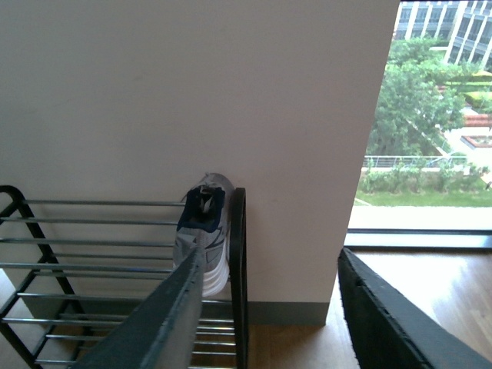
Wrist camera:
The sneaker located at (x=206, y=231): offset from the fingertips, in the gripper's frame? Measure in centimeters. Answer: 6.0 cm left, 17.7 cm down, 23.9 cm forward
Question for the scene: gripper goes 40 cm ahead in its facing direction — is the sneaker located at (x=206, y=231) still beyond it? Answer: no
